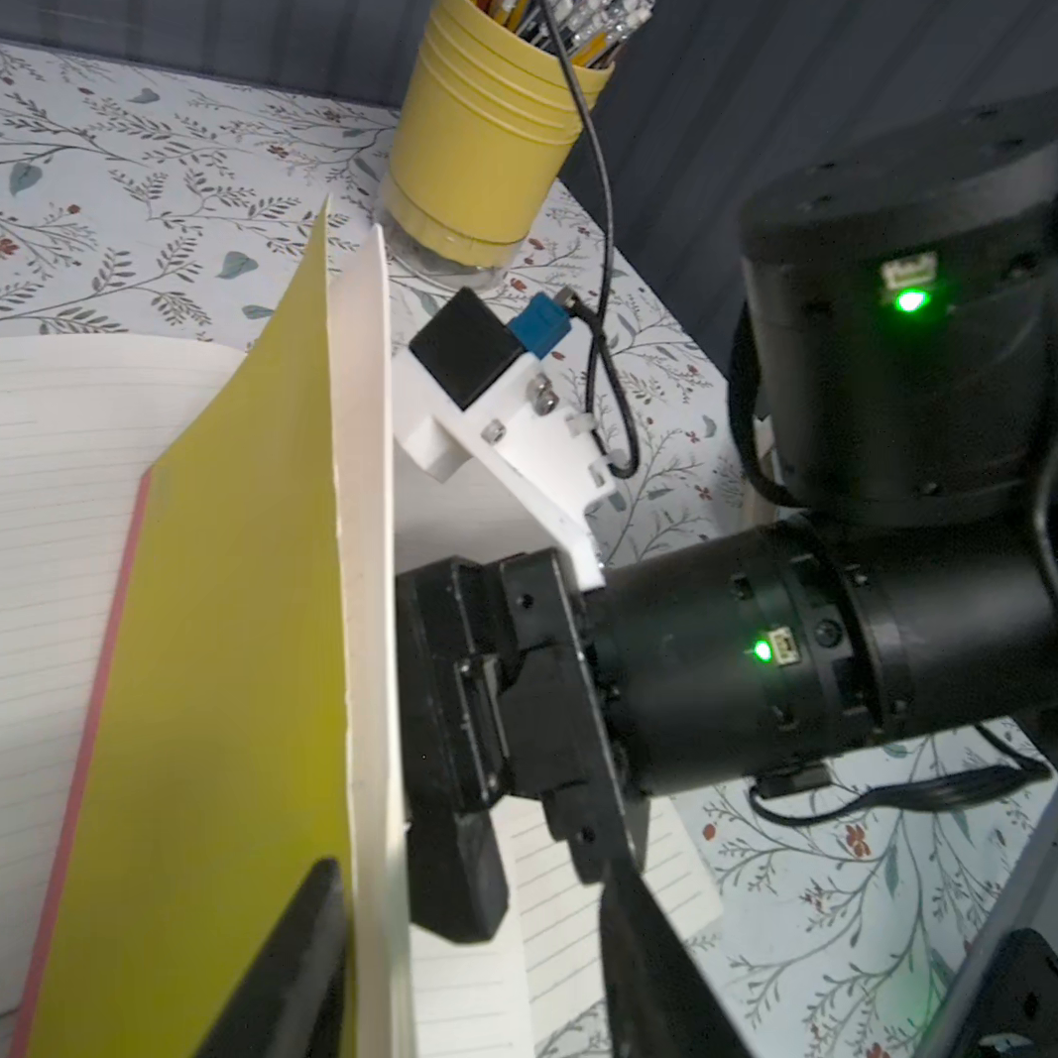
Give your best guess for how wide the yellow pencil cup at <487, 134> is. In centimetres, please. 10.8 centimetres
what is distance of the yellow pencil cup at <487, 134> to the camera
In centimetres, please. 40.1 centimetres
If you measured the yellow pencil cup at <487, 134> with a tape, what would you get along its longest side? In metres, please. 0.163 metres
